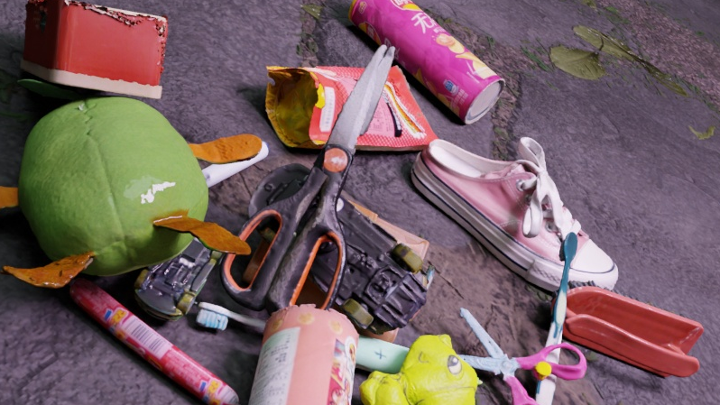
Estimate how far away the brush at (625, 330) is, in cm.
77.6
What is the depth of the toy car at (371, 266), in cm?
63.6
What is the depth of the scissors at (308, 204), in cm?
61.7
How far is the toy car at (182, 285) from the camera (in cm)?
60.9
